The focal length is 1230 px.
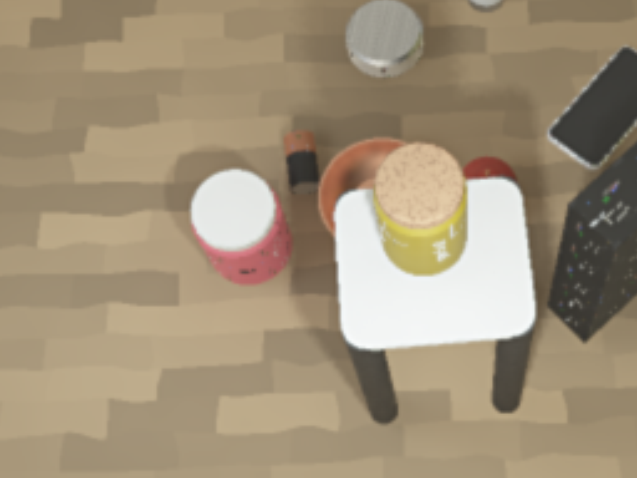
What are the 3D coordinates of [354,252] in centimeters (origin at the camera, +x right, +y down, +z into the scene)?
(2.9, 1.1, 98.7)

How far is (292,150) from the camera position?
1.302m

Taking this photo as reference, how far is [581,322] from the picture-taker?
3.879 feet

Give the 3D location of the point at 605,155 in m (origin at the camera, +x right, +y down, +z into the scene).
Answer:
(0.305, -0.089, 1.284)

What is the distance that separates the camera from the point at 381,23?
1.339m

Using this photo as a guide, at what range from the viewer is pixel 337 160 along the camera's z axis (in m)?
1.288

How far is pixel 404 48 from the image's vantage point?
4.347 ft

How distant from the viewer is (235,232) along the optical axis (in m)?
1.188

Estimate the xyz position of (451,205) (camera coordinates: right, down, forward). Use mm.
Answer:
(95, -24, 866)

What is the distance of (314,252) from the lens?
1.292 meters

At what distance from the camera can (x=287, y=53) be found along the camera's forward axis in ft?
4.523

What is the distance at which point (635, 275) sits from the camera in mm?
1132
